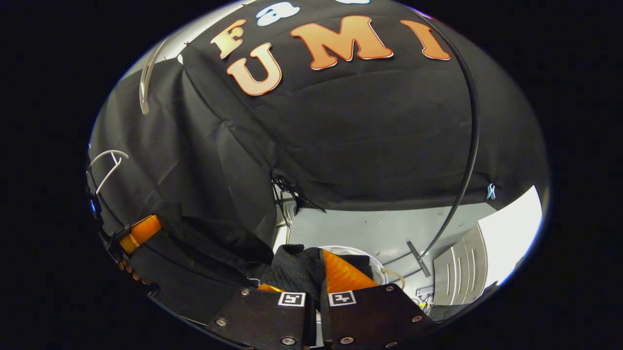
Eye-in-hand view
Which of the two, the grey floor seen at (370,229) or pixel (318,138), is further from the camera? The grey floor seen at (370,229) sits farther back.
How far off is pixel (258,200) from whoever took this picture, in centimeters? Depth: 109.6 cm.
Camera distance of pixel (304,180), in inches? Roughly 46.2 in.
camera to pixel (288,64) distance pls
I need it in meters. 0.538 m.
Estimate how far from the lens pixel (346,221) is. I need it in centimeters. Looks like 118.8 cm.
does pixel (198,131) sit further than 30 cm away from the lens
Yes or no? yes
